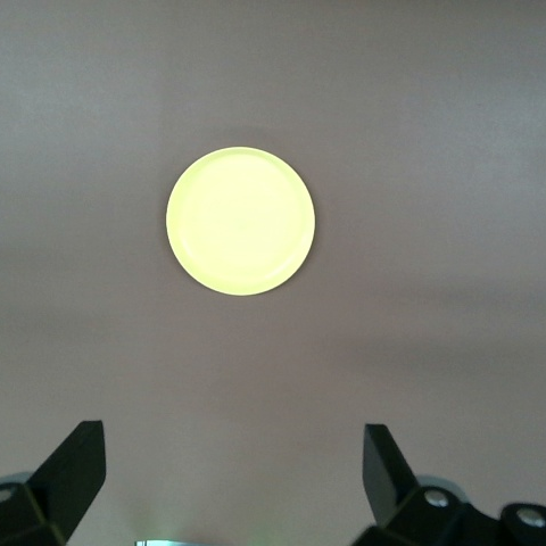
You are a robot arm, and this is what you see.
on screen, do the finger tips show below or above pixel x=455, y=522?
above
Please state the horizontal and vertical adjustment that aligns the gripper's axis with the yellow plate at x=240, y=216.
0.020 metres left / 0.087 metres up
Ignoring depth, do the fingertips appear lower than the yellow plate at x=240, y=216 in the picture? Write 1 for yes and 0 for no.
1
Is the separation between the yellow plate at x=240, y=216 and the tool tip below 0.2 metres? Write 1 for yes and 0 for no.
0
